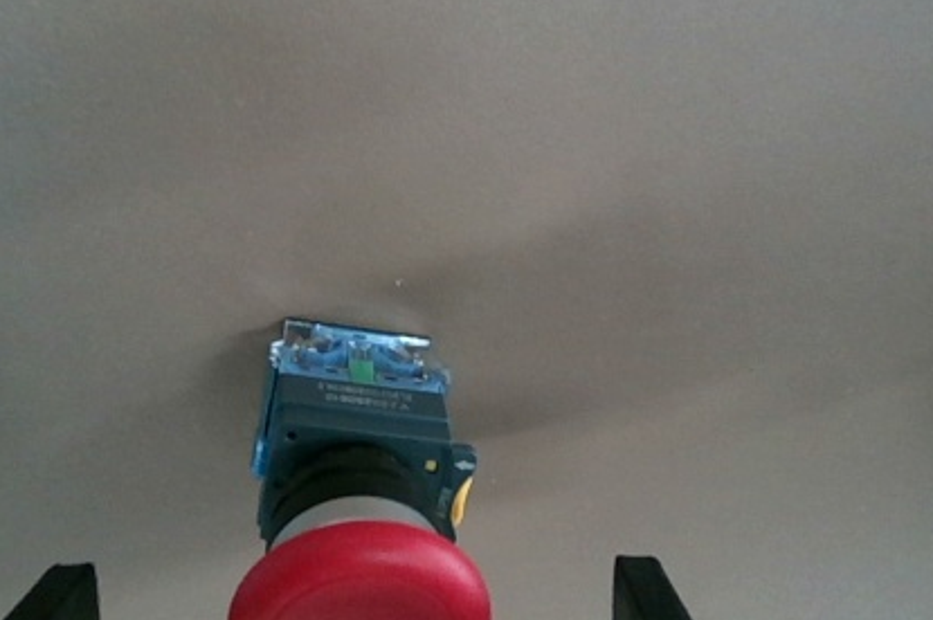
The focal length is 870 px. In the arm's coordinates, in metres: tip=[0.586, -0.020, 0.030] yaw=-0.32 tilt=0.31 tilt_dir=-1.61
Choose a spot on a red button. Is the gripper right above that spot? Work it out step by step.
Red button: pixel (360, 618)
Going straight down, the gripper lands at: (361, 581)
Error right in the image ≈ 0.000 m
Error up in the image ≈ 0.019 m (measured in the arm's xy plane; from this camera angle, the point appears below the landing spot)
Image right, in the arm's axes = (cos(yaw), sin(yaw)) = (cos(-0.32), sin(-0.32)) = (0.949, -0.315)
Image up, in the arm's axes = (-sin(yaw), cos(yaw)) = (0.315, 0.949)
Move = error right · image right + error up · image up = 0.000 · (0.949, -0.315) + 0.019 · (0.315, 0.949) = (0.006, 0.018) m
Goal = tip + move = (0.586, -0.020) + (0.006, 0.018) = (0.592, -0.002) m
Distance to move = √(0.006² + 0.018²) = 0.019 m
Lined up (within 0.02 m)? 0.019 < 0.02, so yes
